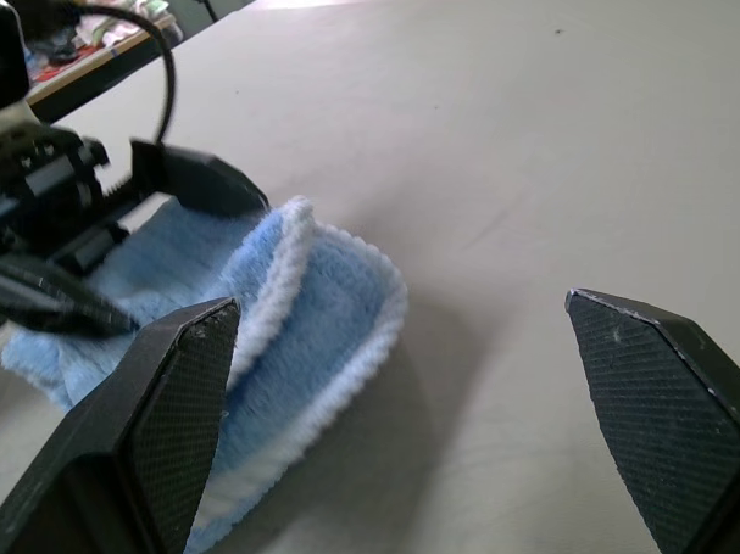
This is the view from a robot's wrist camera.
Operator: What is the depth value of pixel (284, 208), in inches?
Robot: 5.9 inches
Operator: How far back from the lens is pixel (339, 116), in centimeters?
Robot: 35.4 centimeters
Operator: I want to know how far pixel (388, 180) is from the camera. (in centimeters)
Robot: 27.2 centimeters
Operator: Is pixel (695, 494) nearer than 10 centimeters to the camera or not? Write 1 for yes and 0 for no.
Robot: 1
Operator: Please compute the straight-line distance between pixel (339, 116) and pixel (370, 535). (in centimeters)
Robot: 29.0 centimeters
